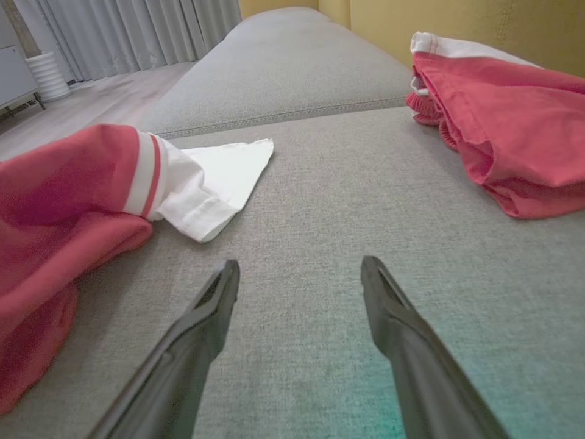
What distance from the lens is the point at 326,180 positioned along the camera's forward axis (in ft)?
0.705

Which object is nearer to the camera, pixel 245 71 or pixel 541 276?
pixel 541 276

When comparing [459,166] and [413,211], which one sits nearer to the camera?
[413,211]

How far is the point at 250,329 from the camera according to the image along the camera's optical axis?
0.131 metres

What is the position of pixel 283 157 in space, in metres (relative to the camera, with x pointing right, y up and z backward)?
(-0.008, 0.051, -0.254)

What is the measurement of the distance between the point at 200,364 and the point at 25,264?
130 millimetres

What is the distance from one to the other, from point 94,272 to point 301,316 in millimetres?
125

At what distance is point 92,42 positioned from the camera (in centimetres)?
320.7

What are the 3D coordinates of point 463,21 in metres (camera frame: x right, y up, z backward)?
(0.265, 0.307, -0.478)

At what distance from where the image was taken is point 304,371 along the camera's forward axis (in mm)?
115

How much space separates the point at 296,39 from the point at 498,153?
0.887 metres

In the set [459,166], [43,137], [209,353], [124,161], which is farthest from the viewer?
[43,137]

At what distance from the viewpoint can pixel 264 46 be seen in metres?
0.889

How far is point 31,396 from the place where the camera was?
0.120 meters

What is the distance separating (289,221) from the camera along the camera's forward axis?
0.601 feet

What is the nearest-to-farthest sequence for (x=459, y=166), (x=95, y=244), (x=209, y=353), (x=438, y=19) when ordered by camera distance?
1. (x=209, y=353)
2. (x=95, y=244)
3. (x=459, y=166)
4. (x=438, y=19)

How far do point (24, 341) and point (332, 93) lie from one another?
20.05 inches

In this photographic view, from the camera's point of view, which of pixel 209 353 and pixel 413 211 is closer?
pixel 209 353

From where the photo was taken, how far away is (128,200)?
6.95 inches

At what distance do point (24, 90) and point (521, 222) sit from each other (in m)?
3.236

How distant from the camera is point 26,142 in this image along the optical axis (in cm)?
185.7

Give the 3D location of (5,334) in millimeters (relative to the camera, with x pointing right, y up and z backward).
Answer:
(-119, -47, -118)

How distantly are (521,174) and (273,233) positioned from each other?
13.8 centimetres
